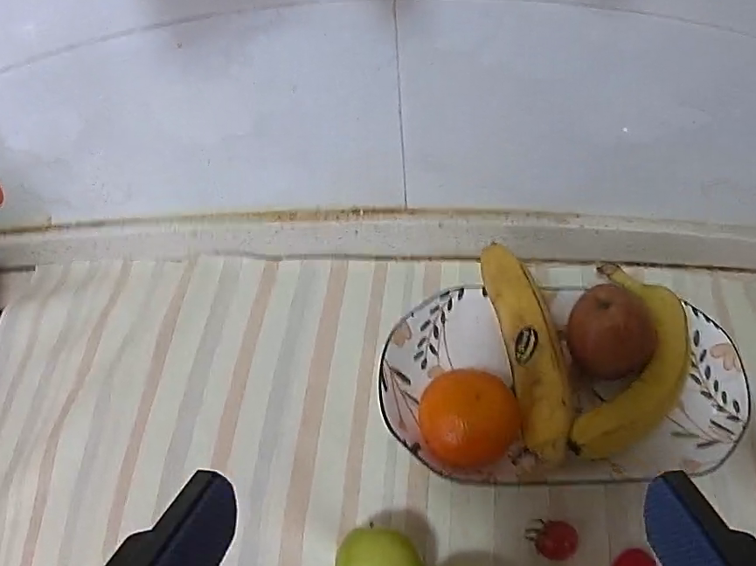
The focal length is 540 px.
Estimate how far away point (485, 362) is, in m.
0.401
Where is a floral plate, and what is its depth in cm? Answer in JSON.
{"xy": [722, 418], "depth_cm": 35.9}
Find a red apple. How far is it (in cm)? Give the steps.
Location: (611, 331)
Edges: (596, 285), (621, 380)
Size in pixels = sqrt((621 - 596)^2 + (380 - 285)^2) = 98 px
Physical size ≈ 6.9 cm
Distance = focal length * physical size / size in pixels = 540 * 6.9 / 98 = 38.0 cm
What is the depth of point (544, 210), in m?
0.440
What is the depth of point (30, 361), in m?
0.403
